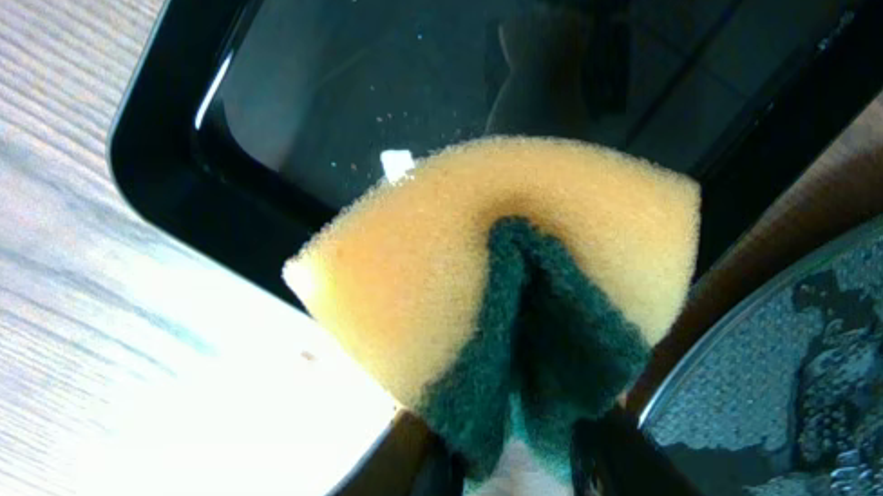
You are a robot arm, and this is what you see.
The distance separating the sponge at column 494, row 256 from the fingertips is 3 centimeters.
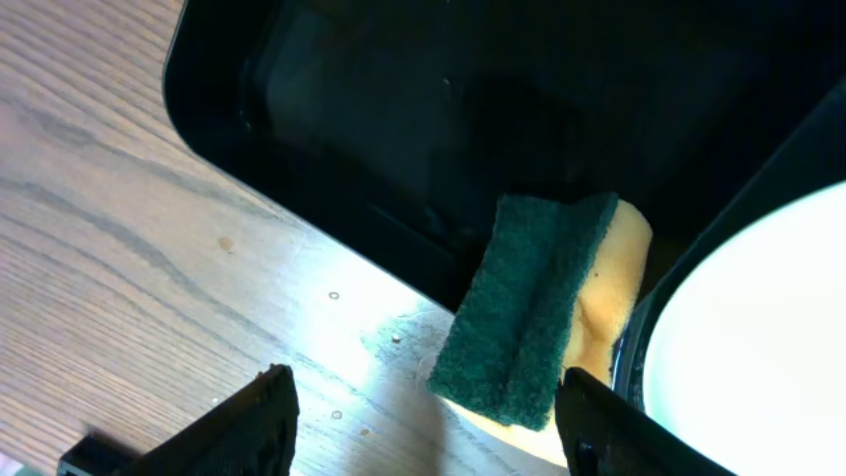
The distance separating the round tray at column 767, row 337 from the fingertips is 17 centimeters.
